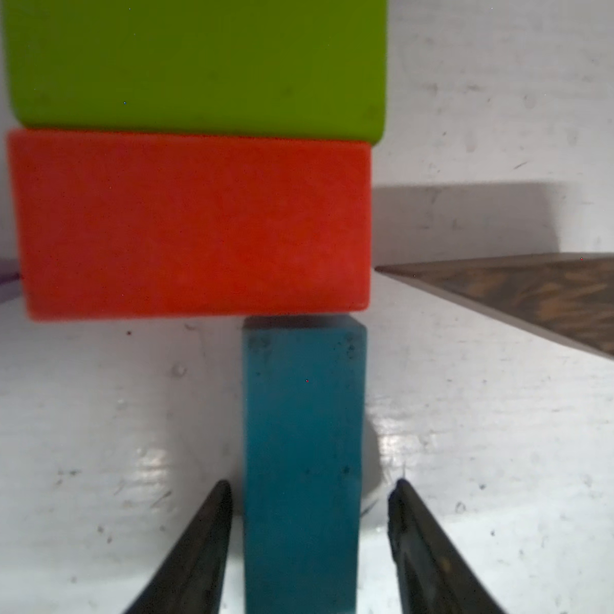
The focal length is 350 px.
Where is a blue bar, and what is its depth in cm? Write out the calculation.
Location: (302, 425)
Endpoints: (244, 464), (362, 464)
Size in the image = 362 − 244 = 118 px
Real size ≈ 2.7 cm
Distance = focal length × real size / size in the image = 350 × 2.7 / 118 = 8.0 cm
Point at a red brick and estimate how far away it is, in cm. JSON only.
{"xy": [188, 223], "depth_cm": 5.9}
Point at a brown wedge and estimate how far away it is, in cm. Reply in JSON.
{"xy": [566, 303], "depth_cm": 7.2}
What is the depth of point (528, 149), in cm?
9.5
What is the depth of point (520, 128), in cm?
9.4
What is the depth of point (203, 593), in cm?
7.3
